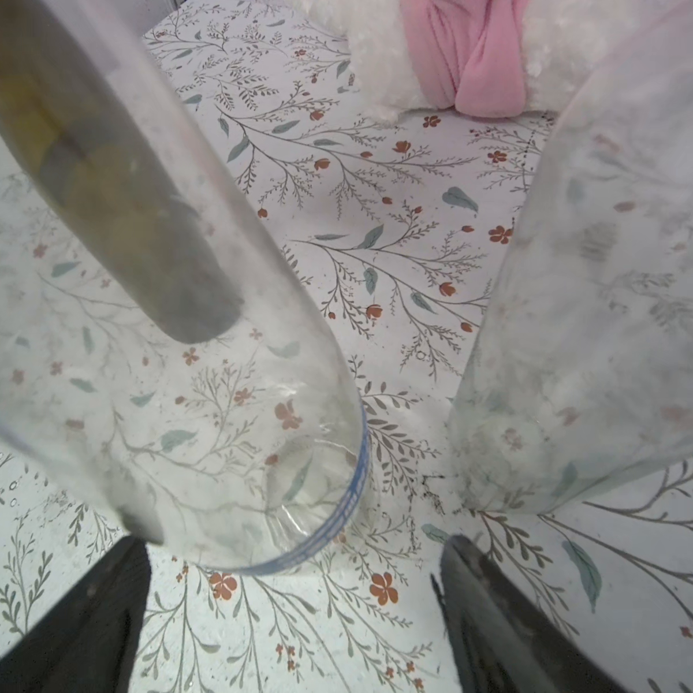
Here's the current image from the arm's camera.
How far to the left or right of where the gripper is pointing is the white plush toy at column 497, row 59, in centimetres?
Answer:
Right 14.6 centimetres.
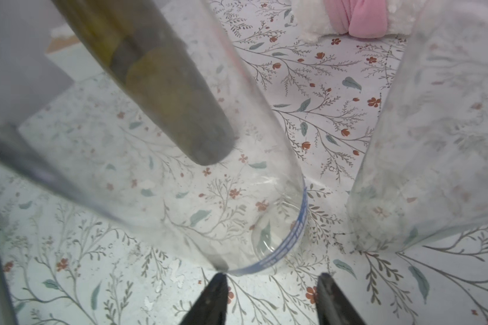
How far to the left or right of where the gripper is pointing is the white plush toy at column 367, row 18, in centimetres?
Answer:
Right 13.0 centimetres.
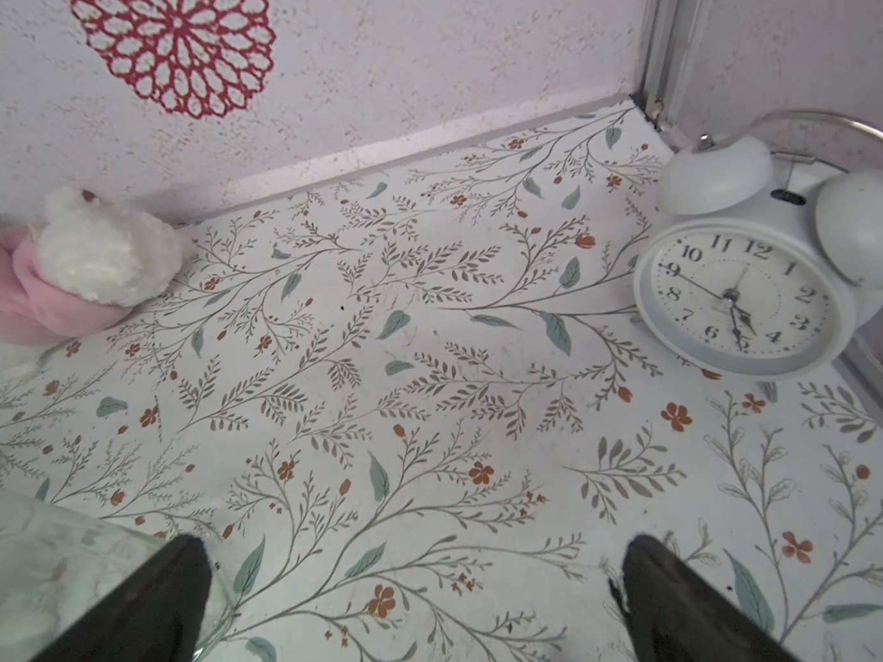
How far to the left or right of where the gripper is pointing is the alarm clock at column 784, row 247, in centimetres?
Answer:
Right 17.5 centimetres.
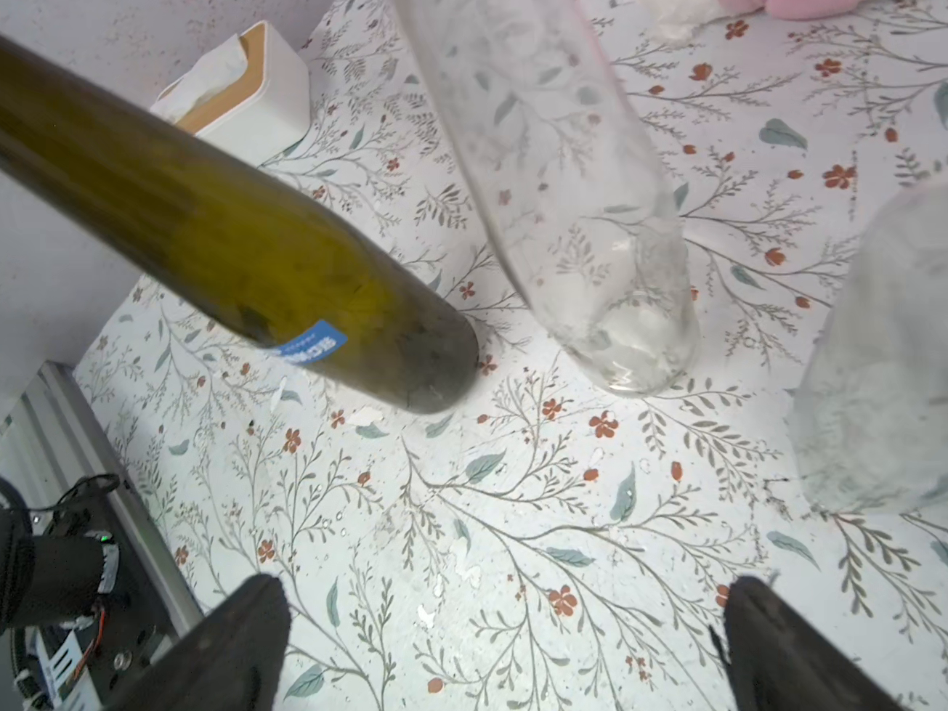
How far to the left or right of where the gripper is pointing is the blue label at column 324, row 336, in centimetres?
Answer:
Left 8.4 centimetres.
